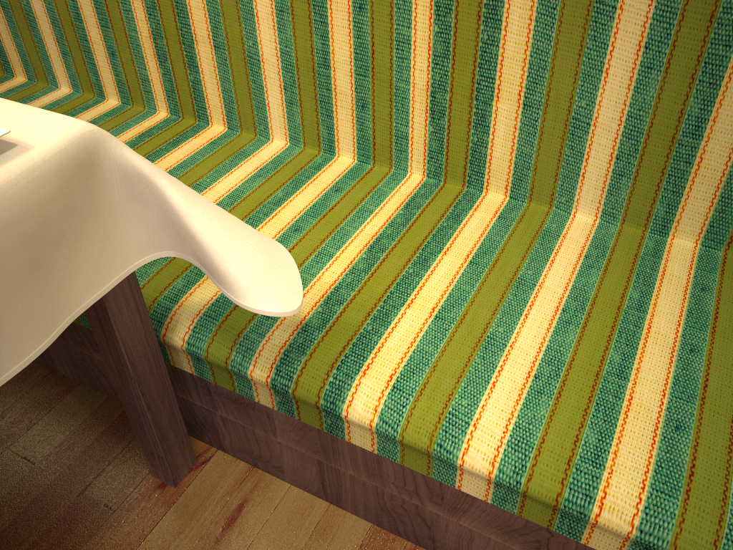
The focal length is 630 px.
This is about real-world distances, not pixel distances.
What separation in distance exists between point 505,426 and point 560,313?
10.5 inches

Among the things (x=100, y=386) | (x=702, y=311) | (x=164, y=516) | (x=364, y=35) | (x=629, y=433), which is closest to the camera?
(x=629, y=433)

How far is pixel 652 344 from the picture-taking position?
104 cm

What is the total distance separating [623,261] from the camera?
121 centimetres

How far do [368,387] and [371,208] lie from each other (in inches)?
19.2

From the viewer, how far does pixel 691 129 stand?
1.12 m

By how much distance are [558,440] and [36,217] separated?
2.46ft

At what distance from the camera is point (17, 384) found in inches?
57.7

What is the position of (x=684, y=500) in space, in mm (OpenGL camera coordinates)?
(419, -298, -837)

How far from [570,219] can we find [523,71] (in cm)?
32

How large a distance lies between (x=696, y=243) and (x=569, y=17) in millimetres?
501

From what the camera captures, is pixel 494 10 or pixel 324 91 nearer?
pixel 494 10

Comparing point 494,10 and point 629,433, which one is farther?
point 494,10

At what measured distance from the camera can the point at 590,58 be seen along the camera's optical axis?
1.13 meters

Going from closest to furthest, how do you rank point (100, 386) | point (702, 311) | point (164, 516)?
point (702, 311)
point (164, 516)
point (100, 386)

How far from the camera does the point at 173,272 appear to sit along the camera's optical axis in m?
1.22

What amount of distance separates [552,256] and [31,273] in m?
0.89

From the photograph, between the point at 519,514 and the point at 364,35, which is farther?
the point at 364,35

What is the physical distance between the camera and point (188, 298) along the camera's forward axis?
116cm

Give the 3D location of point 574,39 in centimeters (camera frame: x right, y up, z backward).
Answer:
(37, 42, -113)

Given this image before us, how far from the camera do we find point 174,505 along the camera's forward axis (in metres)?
1.22

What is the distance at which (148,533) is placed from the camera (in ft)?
3.86

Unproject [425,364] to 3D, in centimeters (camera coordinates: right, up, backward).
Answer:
(10, -14, -102)
